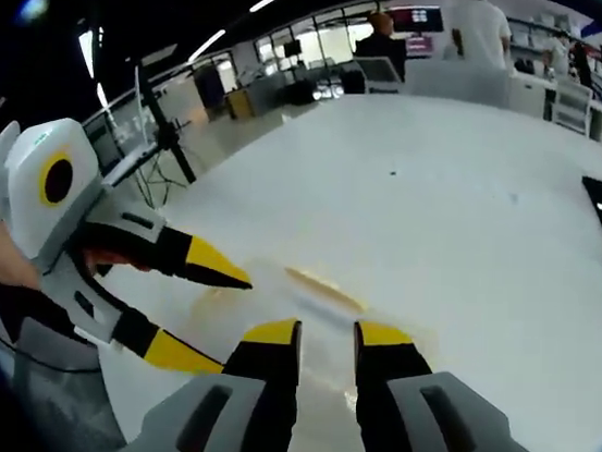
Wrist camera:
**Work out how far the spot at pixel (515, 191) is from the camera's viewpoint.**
~239 mm.

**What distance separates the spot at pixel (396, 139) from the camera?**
~450 mm.

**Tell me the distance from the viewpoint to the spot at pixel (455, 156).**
~347 mm.

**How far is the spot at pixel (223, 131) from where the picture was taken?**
~4474 mm.

